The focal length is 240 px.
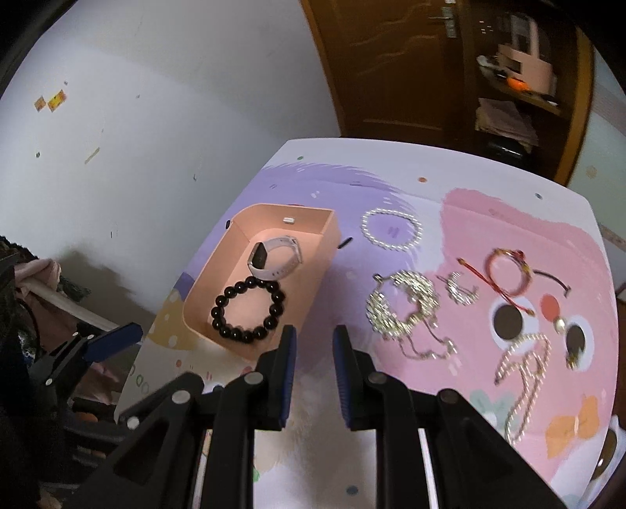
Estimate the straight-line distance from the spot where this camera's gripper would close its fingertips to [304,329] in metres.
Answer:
0.12

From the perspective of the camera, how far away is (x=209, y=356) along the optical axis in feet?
0.83

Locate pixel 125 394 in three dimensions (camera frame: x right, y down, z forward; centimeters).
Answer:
(-29.3, 19.5, 24.8)

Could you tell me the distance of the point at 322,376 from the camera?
8.36 inches

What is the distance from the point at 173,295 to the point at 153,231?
21.59 inches

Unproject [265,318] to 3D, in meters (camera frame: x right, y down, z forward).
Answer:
(-0.051, 0.052, 0.248)

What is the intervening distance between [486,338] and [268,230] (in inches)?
11.94

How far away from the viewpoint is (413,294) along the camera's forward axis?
229mm

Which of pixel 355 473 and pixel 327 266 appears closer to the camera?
pixel 355 473

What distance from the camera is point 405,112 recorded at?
3.877 ft

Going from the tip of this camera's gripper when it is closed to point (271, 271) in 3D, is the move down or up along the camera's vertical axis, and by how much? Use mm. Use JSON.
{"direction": "up", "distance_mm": 35}

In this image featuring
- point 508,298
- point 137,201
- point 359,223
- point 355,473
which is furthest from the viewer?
point 137,201

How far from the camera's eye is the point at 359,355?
98mm

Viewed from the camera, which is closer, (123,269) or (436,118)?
(123,269)

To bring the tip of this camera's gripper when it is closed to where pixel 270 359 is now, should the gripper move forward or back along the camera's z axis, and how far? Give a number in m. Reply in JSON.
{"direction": "back", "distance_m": 0.035}

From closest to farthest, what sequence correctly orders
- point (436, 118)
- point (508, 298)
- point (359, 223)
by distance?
point (508, 298)
point (359, 223)
point (436, 118)

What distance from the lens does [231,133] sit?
2.751 ft

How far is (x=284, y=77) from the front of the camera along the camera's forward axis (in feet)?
3.04

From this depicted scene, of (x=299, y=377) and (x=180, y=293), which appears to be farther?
(x=180, y=293)

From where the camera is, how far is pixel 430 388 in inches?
7.01

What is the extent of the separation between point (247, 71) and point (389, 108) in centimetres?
91.0

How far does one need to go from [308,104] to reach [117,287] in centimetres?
132.3

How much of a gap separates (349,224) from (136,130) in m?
0.76

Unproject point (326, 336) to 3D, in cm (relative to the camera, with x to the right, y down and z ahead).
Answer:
(1.3, 6.7, 23.3)

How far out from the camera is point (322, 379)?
0.21 metres

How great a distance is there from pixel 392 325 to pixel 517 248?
0.20 m

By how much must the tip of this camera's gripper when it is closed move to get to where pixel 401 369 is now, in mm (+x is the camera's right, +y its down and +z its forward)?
(79, 55, 67)
